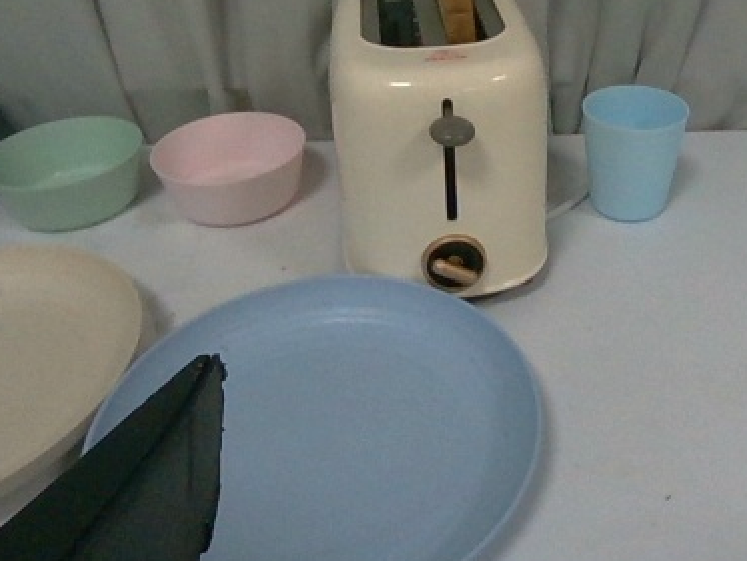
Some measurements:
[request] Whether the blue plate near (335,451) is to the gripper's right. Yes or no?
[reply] no
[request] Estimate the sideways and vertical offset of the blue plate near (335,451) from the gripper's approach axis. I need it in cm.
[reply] You'd move 6.7 cm to the left and 24.7 cm down.
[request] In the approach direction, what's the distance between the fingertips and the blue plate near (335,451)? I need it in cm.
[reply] I'd say 20.0 cm.
